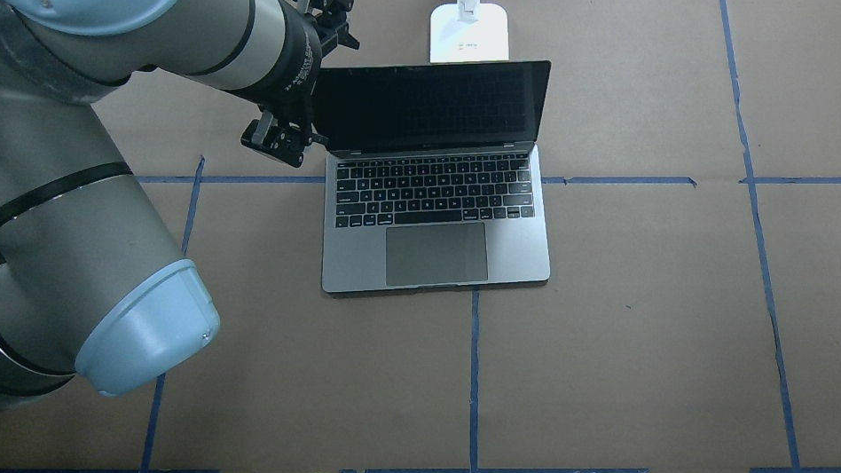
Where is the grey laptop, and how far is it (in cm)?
(429, 174), 89.3 cm
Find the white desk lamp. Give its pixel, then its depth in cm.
(470, 29), 96.7 cm
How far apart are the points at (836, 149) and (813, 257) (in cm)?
18.4
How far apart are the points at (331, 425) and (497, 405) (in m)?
0.209
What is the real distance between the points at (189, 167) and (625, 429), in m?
0.708
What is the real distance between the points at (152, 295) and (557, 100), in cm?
72.5
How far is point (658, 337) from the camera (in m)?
0.820
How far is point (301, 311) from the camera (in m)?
0.826
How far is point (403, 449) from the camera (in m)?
0.764
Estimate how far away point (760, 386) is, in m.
0.796
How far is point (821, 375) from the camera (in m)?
0.800
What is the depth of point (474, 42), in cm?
95.7
